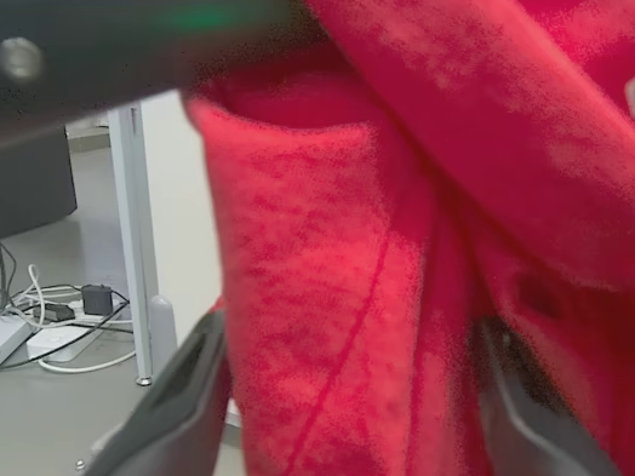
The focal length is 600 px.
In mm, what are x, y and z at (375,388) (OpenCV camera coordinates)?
(8, 20, 78)

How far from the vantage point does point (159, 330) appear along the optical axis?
2.867 ft

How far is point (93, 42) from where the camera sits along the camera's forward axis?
7.1 cm

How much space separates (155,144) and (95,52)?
2.501 ft

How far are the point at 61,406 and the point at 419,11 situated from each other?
3.648 feet

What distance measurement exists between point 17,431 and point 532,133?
1080mm

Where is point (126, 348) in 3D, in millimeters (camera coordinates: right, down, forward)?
(-389, 227, 1224)

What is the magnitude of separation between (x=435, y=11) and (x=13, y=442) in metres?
1.054

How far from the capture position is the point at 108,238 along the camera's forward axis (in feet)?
6.216

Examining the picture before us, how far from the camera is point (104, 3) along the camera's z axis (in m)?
0.070

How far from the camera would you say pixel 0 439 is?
3.101ft

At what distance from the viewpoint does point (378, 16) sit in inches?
2.69

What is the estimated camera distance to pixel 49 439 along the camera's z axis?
3.095 feet

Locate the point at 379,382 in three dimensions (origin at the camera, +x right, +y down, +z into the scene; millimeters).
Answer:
(8, 19, 78)

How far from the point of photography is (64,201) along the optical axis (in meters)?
2.106

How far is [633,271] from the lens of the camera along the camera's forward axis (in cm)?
7.6
